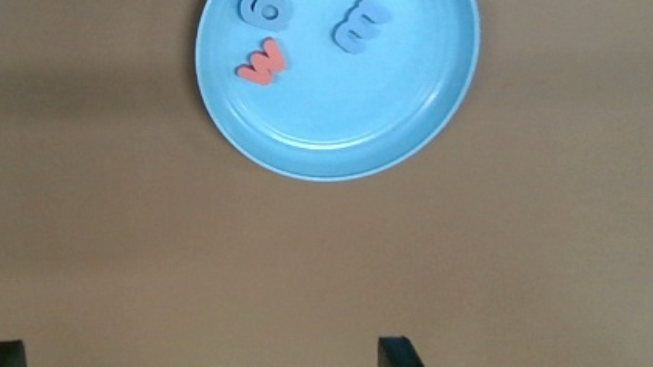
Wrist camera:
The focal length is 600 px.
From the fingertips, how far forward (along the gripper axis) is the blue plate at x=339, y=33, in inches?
11 inches in the pointing direction.
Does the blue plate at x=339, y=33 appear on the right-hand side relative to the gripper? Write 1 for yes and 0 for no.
1
